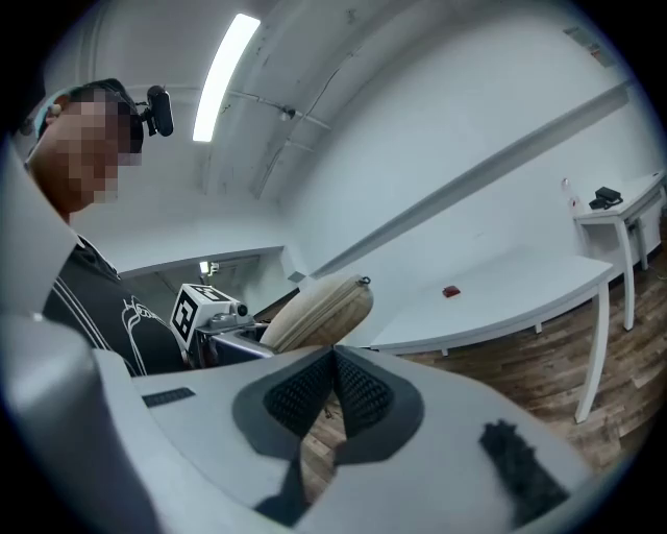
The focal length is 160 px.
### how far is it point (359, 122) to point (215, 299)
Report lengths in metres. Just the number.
2.07

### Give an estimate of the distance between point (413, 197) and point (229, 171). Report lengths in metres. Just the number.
2.45

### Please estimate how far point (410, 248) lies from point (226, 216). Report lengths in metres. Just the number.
2.48

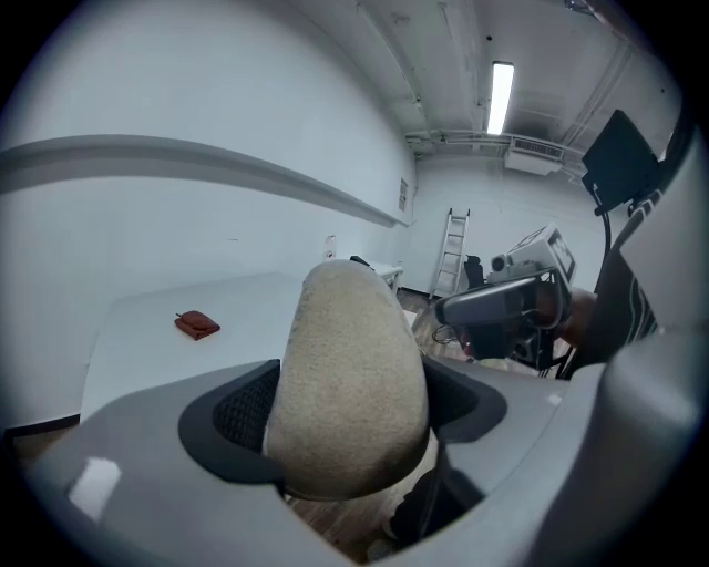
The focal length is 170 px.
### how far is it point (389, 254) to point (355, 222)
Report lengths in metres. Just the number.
1.26

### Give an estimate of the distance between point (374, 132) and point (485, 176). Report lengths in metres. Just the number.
2.43

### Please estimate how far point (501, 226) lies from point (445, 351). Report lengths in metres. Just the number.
2.62

